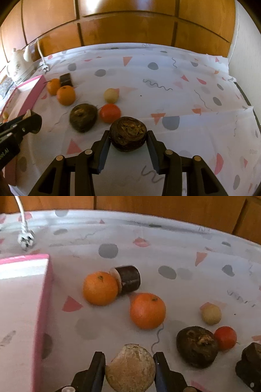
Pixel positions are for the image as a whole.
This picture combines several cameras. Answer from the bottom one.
<question>how far apart the small pale round fruit at (211, 314) and the pink tray at (43, 310)</question>
<answer>7.8 inches</answer>
<question>Report the depth value at the pink tray at (43, 310).</question>
<answer>6.8 inches</answer>
<question>To grasp the round tan fruit at (130, 370), what opening width is needed?</question>
<answer>1.2 inches</answer>
